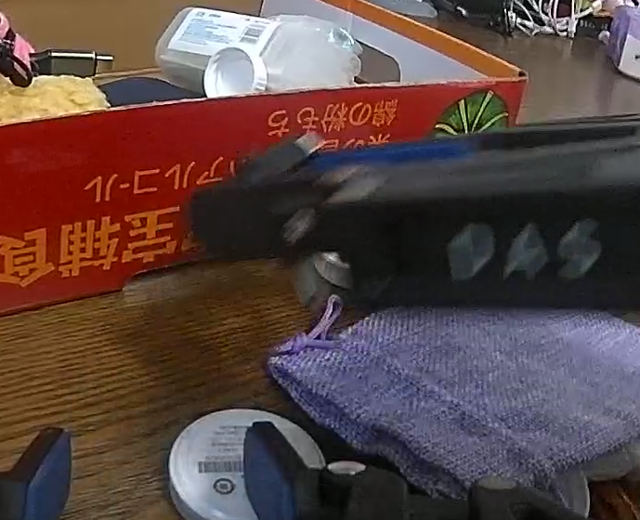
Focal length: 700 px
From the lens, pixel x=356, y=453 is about 19 cm away.
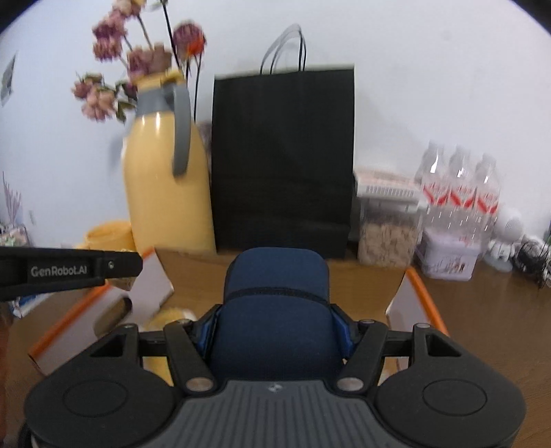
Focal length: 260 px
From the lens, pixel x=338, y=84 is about 32 cm away.
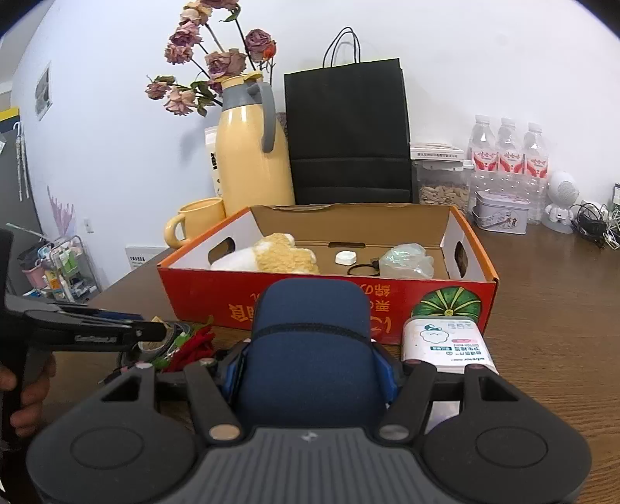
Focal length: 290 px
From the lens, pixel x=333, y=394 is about 9 cm away.
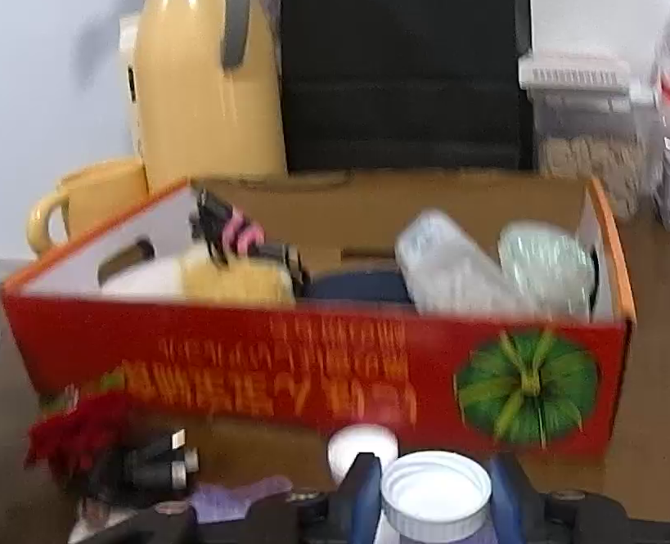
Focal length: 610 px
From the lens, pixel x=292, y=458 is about 27 cm away.
